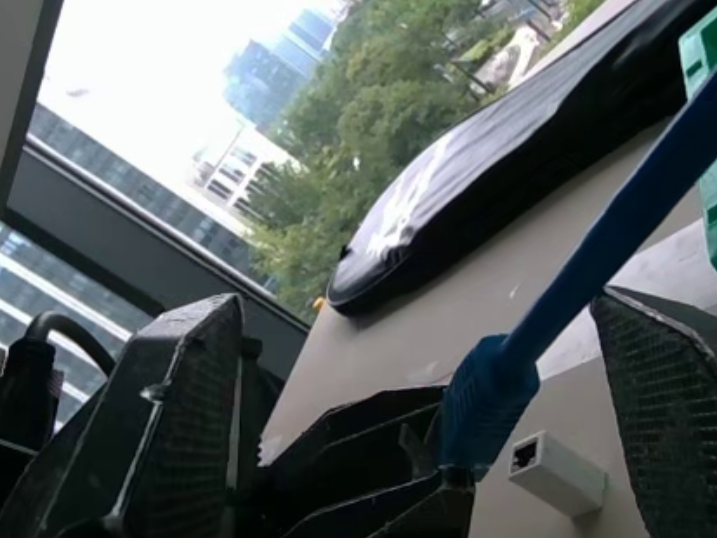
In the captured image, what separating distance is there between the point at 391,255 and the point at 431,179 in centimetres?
8.1

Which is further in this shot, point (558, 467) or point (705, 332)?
point (558, 467)

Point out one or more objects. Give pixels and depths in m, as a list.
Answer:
- white coupler (554, 472): 0.258 m

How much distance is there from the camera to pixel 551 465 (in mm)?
257

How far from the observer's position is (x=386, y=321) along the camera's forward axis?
60.3cm

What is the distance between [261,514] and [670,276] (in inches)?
8.98

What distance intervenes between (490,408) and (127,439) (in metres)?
0.06

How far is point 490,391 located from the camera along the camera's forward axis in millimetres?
102

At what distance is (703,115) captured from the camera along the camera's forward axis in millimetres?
68

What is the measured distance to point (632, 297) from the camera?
0.303ft

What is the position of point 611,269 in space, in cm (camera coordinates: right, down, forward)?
(3.1, 0.0, 8.3)

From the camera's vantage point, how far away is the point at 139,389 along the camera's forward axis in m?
0.07

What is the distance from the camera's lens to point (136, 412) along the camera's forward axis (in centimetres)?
6.9

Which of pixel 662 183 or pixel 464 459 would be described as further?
pixel 464 459

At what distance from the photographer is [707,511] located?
7.3 centimetres

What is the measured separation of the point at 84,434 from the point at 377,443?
3.97 inches

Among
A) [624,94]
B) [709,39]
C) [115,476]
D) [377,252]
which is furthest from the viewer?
[377,252]

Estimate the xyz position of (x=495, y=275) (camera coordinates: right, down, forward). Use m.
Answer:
(0.095, 0.004, 0.476)
